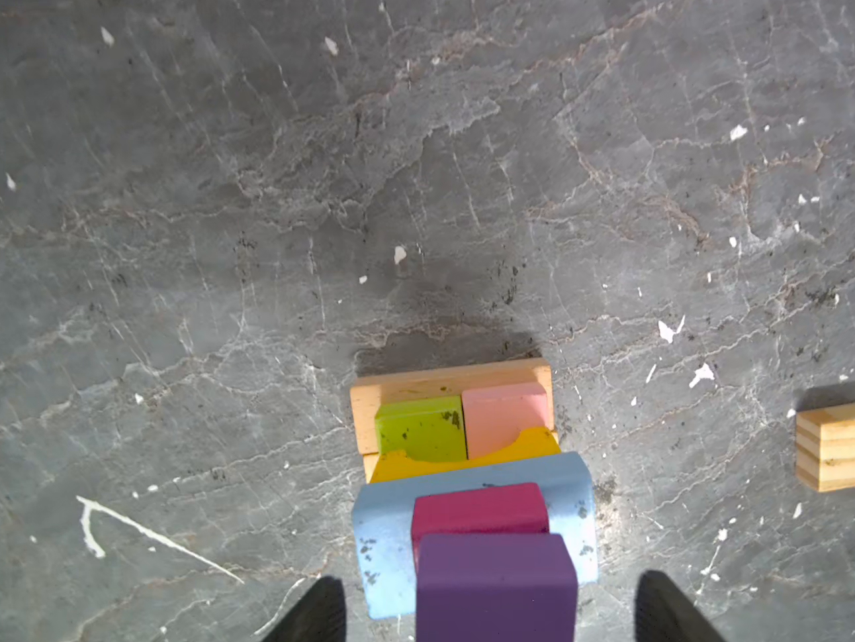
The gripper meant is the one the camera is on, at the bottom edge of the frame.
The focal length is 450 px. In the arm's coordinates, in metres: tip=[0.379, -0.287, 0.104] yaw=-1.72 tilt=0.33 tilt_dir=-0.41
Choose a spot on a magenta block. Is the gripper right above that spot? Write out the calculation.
Magenta block: pixel (479, 511)
Spot straight below the gripper: (487, 608)
Error right in the image ≈ -0.002 m
Error up in the image ≈ 0.017 m
Image right, in the arm's axes = (cos(yaw), sin(yaw)) = (cos(-1.72), sin(-1.72)) = (-0.149, -0.989)
Image up, in the arm's axes = (-sin(yaw), cos(yaw)) = (0.989, -0.149)
Move = error right × image right + error up × image up = -0.002 × (-0.149, -0.989) + 0.017 × (0.989, -0.149) = (0.017, -0.001) m
Goal = tip + move = (0.379, -0.287) + (0.017, -0.001) = (0.396, -0.288) m
Length of the move = √(0.017² + (-0.001)²) = 0.017 m
Lined up (within 0.02 m)? 0.017 < 0.02, so yes
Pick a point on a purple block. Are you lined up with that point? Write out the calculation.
Purple block: pixel (492, 629)
Spot straight below the gripper: (487, 608)
Error right in the image ≈ -0.001 m
Error up in the image ≈ 0.005 m, after correcting for the viewing angle (in raw pixels, the point is below the landing spot)
Image right, in the arm's axes = (cos(yaw), sin(yaw)) = (cos(-1.72), sin(-1.72)) = (-0.149, -0.989)
Image up, in the arm's axes = (-sin(yaw), cos(yaw)) = (0.989, -0.149)
Move = error right × image right + error up × image up = -0.001 × (-0.149, -0.989) + 0.005 × (0.989, -0.149) = (0.005, 0.000) m
Goal = tip + move = (0.379, -0.287) + (0.005, 0.000) = (0.384, -0.287) m
Length of the move = √(0.005² + 0.000²) = 0.005 m
Lined up (within 0.02 m)? 0.005 < 0.02, so yes
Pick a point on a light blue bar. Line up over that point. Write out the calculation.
Light blue bar: pixel (572, 498)
Spot straight below the gripper: (487, 608)
Error right in the image ≈ 0.022 m
Error up in the image ≈ 0.013 m
Image right, in the arm's axes = (cos(yaw), sin(yaw)) = (cos(-1.72), sin(-1.72)) = (-0.149, -0.989)
Image up, in the arm's axes = (-sin(yaw), cos(yaw)) = (0.989, -0.149)
Move = error right × image right + error up × image up = 0.022 × (-0.149, -0.989) + 0.013 × (0.989, -0.149) = (0.010, -0.024) m
Goal = tip + move = (0.379, -0.287) + (0.010, -0.024) = (0.389, -0.311) m
Length of the move = √(0.010² + (-0.024)²) = 0.026 m
Lined up before moving (within 0.02 m)? 0.026 ≥ 0.02, so no
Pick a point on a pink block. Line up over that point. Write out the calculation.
Pink block: pixel (505, 415)
Spot straight below the gripper: (487, 608)
Error right in the image ≈ 0.012 m
Error up in the image ≈ 0.021 m
Image right, in the arm's axes = (cos(yaw), sin(yaw)) = (cos(-1.72), sin(-1.72)) = (-0.149, -0.989)
Image up, in the arm's axes = (-sin(yaw), cos(yaw)) = (0.989, -0.149)
Move = error right × image right + error up × image up = 0.012 × (-0.149, -0.989) + 0.021 × (0.989, -0.149) = (0.019, -0.015) m
Goal = tip + move = (0.379, -0.287) + (0.019, -0.015) = (0.398, -0.302) m
Length of the move = √(0.019² + (-0.015)²) = 0.024 m
Lined up before moving (within 0.02 m)? 0.024 ≥ 0.02, so no
